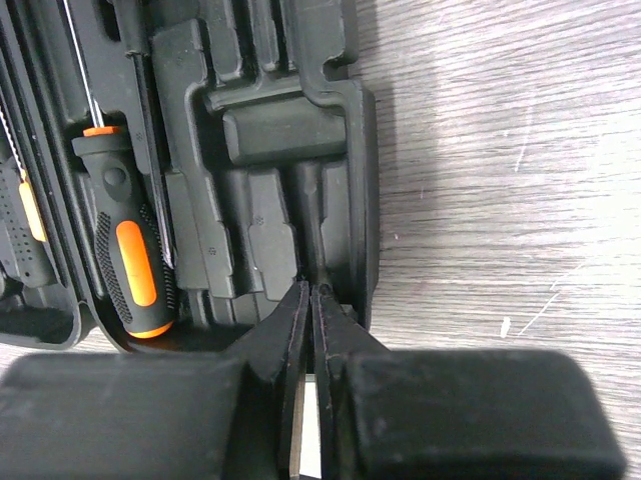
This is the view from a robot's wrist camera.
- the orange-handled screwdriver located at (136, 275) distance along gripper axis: 1.9 cm
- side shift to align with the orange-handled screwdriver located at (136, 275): 7.7 cm to the left
